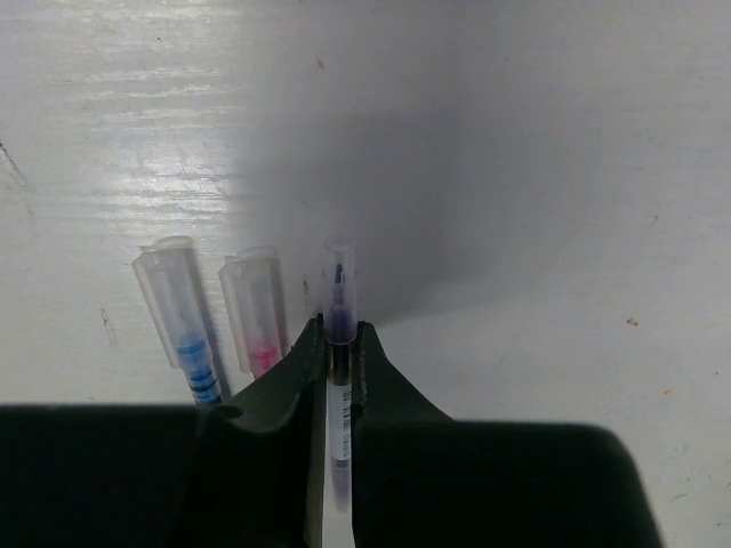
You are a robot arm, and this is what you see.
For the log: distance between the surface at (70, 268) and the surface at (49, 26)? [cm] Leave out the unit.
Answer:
6.3
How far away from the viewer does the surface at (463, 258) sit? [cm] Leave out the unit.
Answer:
14.4
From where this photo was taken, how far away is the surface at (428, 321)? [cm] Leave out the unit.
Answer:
15.7
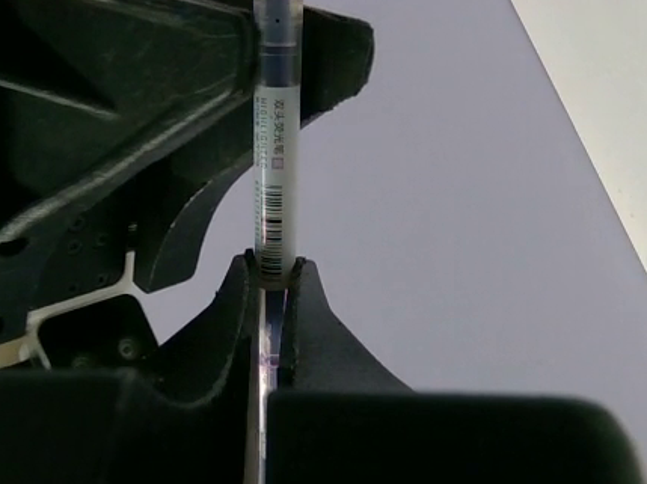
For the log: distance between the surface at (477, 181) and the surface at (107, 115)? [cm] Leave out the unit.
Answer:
62.3
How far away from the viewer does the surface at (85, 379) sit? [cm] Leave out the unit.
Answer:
3.5
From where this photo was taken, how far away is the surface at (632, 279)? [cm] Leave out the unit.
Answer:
63.0
